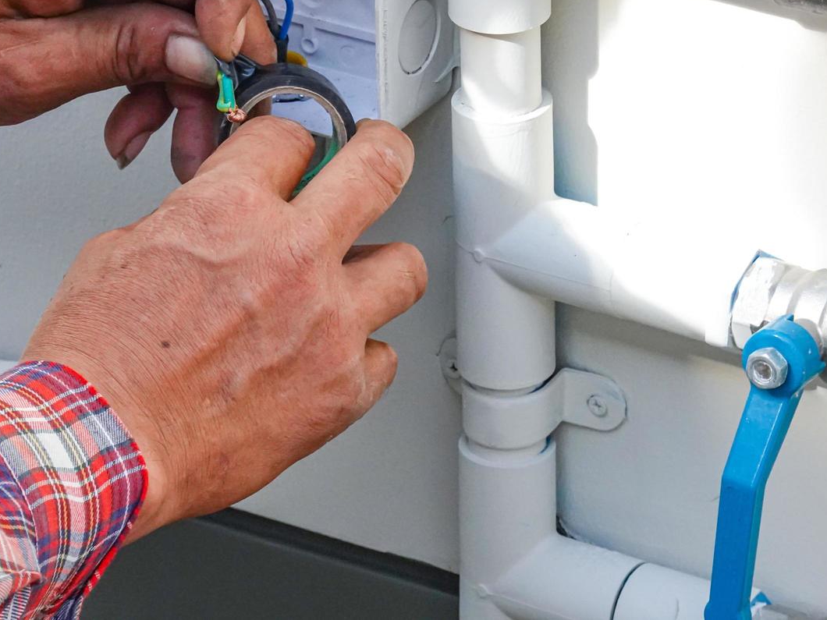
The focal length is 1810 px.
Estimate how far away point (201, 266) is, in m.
0.644
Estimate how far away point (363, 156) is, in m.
0.669
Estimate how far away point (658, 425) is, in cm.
76.8
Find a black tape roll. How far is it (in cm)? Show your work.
Position in the image: (292, 85)
Edge pixels: (234, 88), (347, 106)
Span in pixels = √((347 − 234)² + (106 − 88)²) = 114 px
Actual span ≈ 4.4 cm
Distance from the camera = focal length × actual span ÷ span in pixels = 1810 × 4.4 ÷ 114 = 69.9 cm
